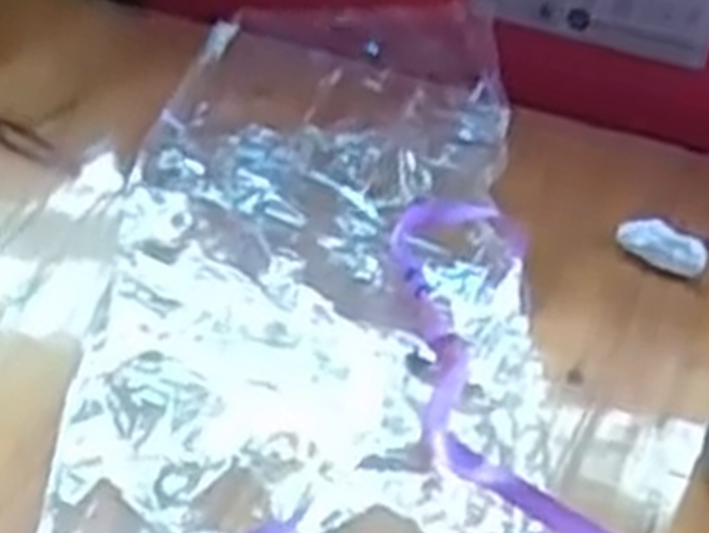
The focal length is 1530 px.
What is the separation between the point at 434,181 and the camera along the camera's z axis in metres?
0.687

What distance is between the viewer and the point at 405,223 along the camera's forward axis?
0.666m

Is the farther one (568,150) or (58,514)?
(568,150)

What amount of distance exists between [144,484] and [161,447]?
0.061 ft

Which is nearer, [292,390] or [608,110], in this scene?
[292,390]

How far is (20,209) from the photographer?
2.155 feet

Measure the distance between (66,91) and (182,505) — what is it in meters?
0.317

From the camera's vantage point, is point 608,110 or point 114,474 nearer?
point 114,474

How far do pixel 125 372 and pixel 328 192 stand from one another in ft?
0.531

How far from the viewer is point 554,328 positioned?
634mm

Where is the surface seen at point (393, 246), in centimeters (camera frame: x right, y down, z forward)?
(1.7, -0.8, 65.5)

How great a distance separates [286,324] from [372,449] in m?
0.079

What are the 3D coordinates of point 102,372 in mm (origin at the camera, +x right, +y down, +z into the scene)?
(-92, 39, 554)

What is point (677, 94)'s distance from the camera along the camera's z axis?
0.788m

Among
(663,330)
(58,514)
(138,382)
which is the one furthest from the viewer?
(663,330)

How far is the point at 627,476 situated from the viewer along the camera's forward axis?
1.832 ft

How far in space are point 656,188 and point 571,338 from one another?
0.146 meters

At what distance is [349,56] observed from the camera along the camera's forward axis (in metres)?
0.738

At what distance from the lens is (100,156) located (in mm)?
703

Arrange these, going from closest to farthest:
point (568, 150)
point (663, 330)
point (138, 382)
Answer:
point (138, 382), point (663, 330), point (568, 150)

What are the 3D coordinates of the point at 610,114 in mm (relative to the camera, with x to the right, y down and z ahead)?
(130, -77, 791)

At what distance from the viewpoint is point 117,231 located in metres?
0.641

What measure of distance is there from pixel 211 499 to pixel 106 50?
0.360 metres
